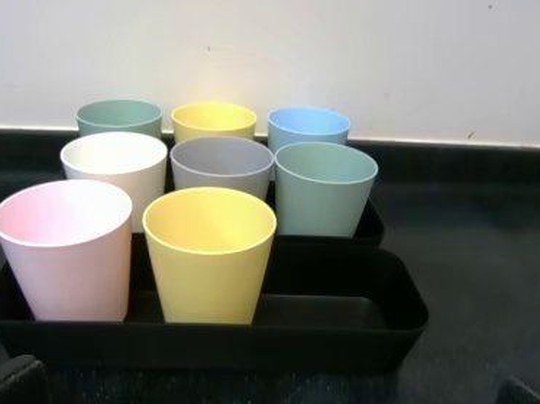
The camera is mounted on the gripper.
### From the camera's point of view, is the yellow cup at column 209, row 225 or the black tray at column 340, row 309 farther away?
the black tray

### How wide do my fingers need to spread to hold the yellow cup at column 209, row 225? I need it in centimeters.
6.3 cm

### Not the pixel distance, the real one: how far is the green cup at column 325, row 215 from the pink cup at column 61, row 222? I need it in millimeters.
177 mm

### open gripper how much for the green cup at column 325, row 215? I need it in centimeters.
6.5 cm

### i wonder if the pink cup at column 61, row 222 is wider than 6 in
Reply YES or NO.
NO

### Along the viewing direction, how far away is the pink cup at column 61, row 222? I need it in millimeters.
297 mm

